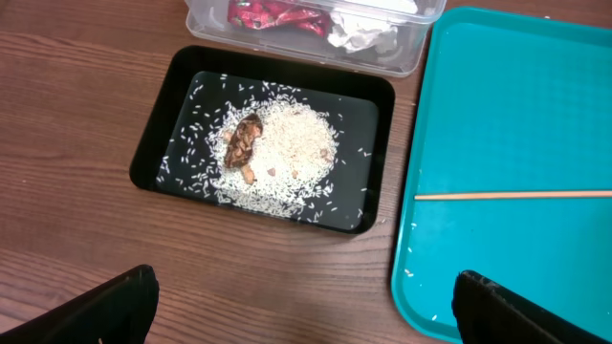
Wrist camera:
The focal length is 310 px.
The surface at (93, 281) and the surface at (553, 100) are 585 millimetres apart.
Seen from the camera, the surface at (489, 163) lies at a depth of 364 millimetres.
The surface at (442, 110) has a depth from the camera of 384 millimetres.
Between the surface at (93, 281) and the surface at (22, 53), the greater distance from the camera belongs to the surface at (22, 53).
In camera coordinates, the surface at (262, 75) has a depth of 397 millimetres.
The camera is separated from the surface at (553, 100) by 384 millimetres.
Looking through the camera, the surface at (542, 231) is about 340 millimetres away.
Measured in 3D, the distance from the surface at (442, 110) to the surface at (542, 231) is 176 millimetres.
